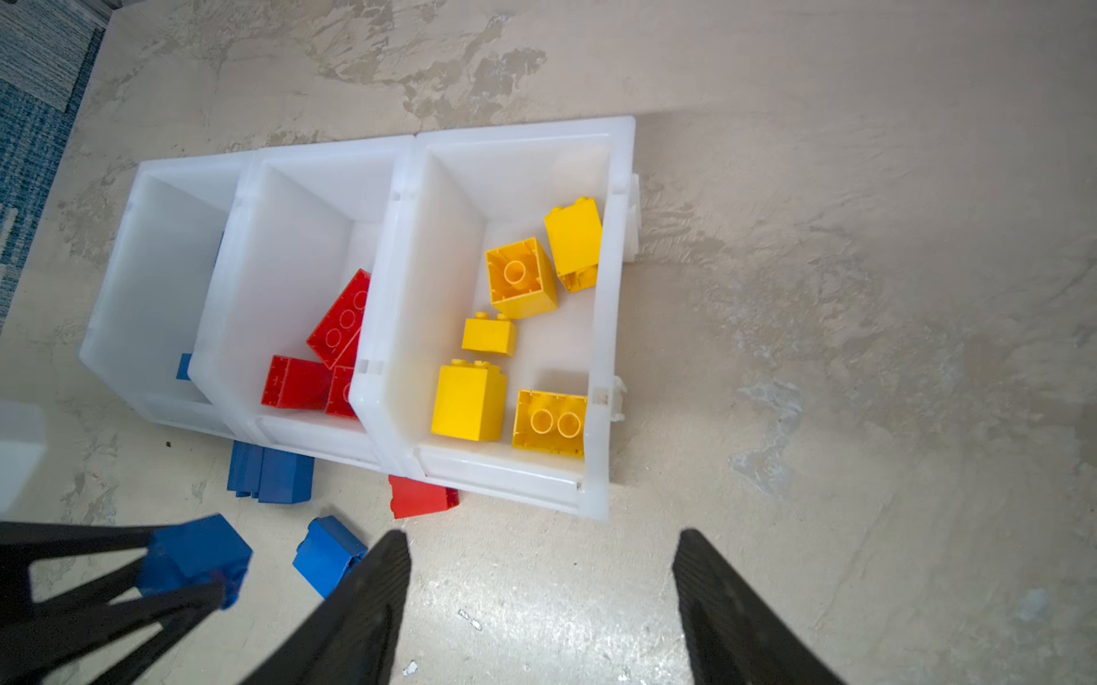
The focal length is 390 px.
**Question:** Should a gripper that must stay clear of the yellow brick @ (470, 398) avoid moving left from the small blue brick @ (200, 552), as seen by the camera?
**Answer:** no

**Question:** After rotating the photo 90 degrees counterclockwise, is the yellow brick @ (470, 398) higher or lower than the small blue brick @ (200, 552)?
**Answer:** higher

